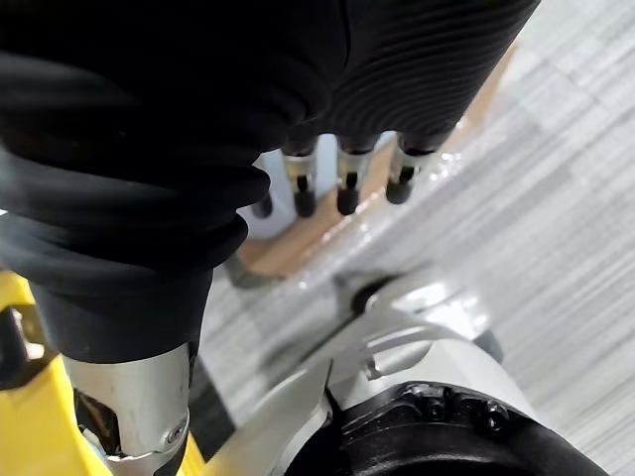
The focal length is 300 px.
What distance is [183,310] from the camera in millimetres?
69

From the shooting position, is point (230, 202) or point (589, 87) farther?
point (589, 87)

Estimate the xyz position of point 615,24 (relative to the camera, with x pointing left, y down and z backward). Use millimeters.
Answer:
(-538, -399, -506)

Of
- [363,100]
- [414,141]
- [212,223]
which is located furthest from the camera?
[414,141]

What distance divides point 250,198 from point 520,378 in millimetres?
611

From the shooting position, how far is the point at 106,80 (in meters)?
0.04

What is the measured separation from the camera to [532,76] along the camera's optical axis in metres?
0.54

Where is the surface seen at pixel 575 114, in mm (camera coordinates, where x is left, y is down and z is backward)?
(-460, -235, -517)

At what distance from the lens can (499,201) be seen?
0.54 m

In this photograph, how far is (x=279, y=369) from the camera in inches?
24.19

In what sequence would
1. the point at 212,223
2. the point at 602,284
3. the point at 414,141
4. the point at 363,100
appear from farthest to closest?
the point at 602,284, the point at 414,141, the point at 363,100, the point at 212,223

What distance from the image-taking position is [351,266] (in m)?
0.59

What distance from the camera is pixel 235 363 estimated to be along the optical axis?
0.64 m

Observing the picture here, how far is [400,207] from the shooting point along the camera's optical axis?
0.58 meters

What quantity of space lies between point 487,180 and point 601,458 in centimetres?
48.5

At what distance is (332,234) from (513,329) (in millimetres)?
353

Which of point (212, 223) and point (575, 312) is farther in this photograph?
point (575, 312)

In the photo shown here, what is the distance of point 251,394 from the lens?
62.4cm

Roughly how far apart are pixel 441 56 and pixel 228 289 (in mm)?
638

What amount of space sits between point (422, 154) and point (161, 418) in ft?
0.45

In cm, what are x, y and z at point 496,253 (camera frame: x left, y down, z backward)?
(-32.5, 0.6, -52.7)

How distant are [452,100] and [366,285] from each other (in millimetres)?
507

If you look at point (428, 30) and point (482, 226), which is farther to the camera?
point (482, 226)
